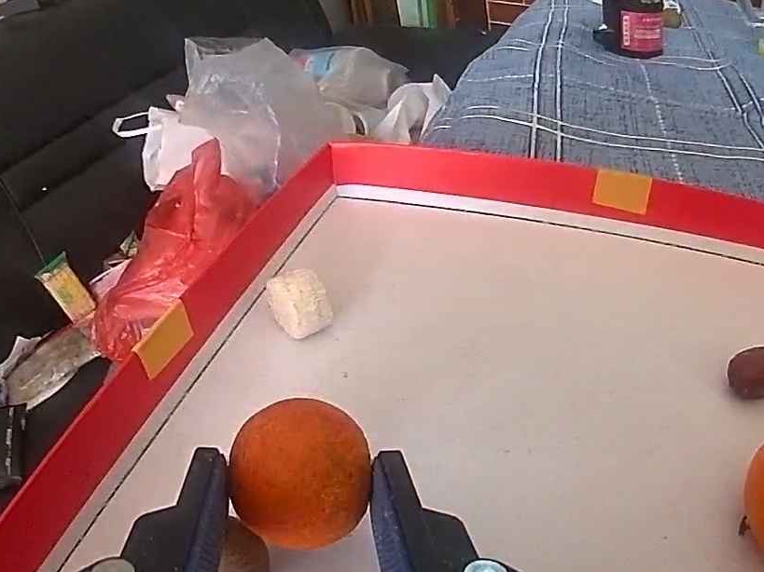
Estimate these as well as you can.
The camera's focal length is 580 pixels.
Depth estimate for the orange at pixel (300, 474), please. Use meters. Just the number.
0.108
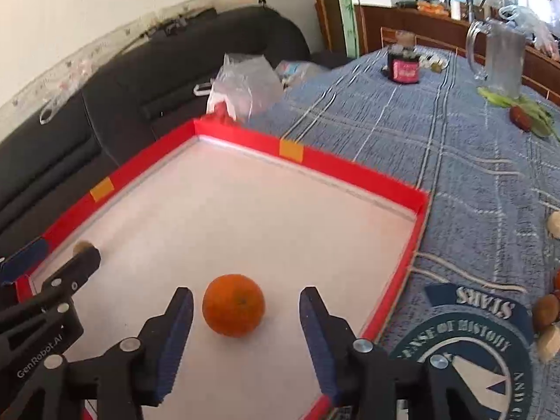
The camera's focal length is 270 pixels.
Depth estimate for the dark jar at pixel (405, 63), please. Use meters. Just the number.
0.310
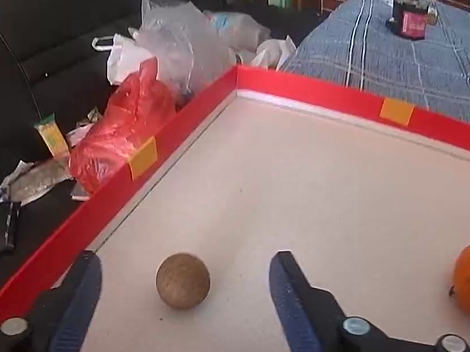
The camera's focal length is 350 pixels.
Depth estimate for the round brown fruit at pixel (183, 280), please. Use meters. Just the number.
0.132
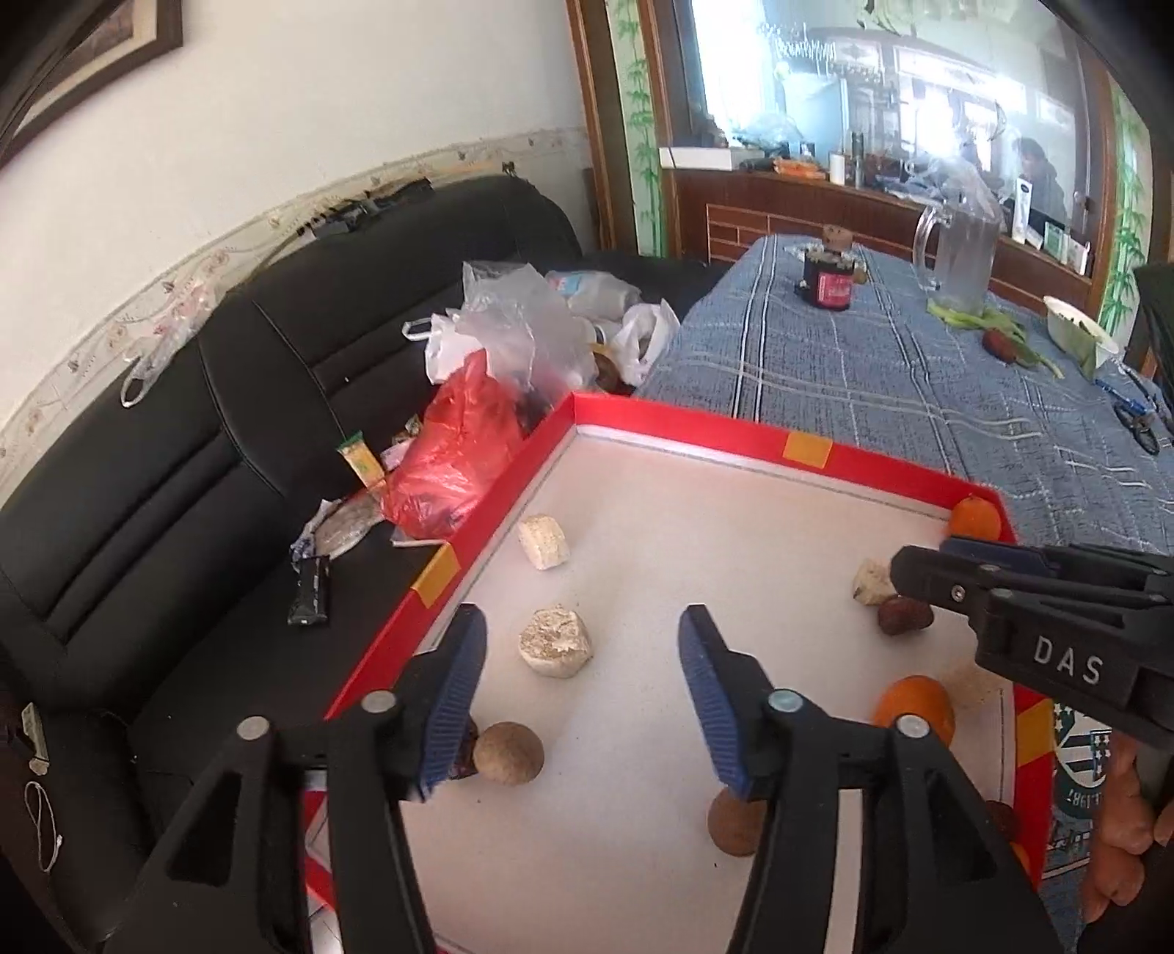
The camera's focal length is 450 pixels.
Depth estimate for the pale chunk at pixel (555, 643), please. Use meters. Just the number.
0.153
